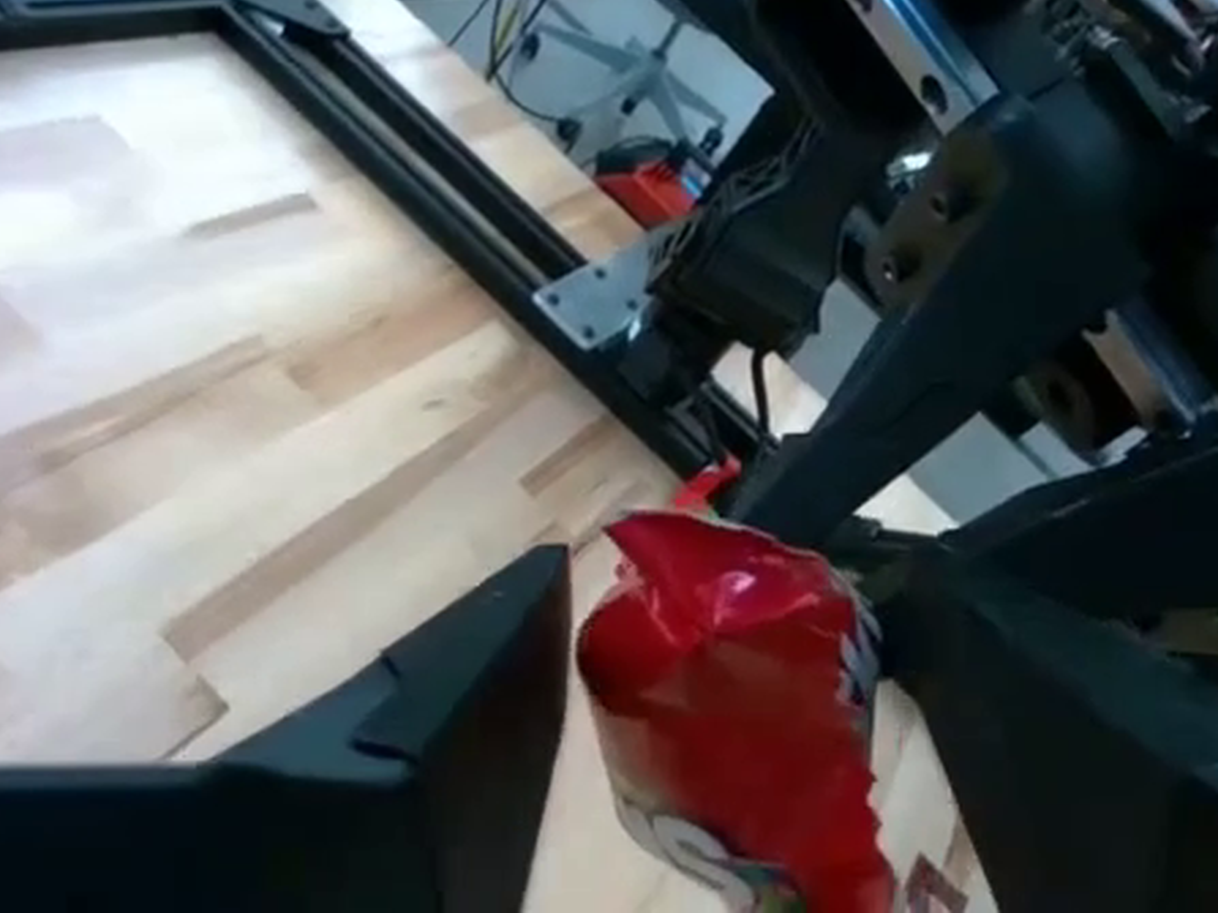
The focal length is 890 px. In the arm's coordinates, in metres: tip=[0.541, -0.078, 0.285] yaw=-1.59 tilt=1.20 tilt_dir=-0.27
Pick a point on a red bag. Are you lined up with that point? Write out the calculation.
Red bag: pixel (728, 636)
Going straight down, the gripper lands: below the image
Gap right in the image ~ -0.010 m
Gap up in the image ~ -0.014 m, ignoring height (the point only appears above the landing spot because of the viewpoint)
Image right, in the arm's axes = (cos(yaw), sin(yaw)) = (cos(-1.59), sin(-1.59)) = (-0.019, -1.000)
Image up, in the arm's axes = (-sin(yaw), cos(yaw)) = (1.000, -0.019)
Move = gap right * image right + gap up * image up = -0.010 * (-0.019, -1.000) + (-0.014) * (1.000, -0.019) = (-0.014, 0.010) m
Goal = tip + move = (0.541, -0.078) + (-0.014, 0.010) = (0.527, -0.068) m
Distance to move = sqrt((-0.014)**2 + 0.010**2) = 0.017 m
Lined up (within 0.02 m)? 0.017 < 0.02, so yes
